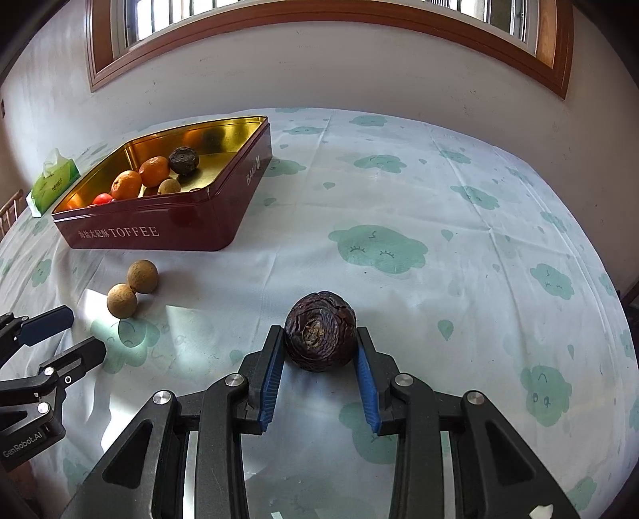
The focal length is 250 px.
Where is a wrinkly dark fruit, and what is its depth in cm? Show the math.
Location: (320, 335)
Opposite edges: (318, 293), (322, 371)
Span in pixels = √((322 − 318)² + (371 − 293)²) = 78 px
True span ≈ 3.6 cm
Depth = focal length × true span ÷ span in pixels = 250 × 3.6 ÷ 78 = 11.5 cm
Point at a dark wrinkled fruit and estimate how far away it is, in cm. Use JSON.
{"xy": [185, 159], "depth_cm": 23.4}
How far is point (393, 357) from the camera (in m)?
0.12
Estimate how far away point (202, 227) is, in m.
0.15
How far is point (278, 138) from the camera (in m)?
0.31
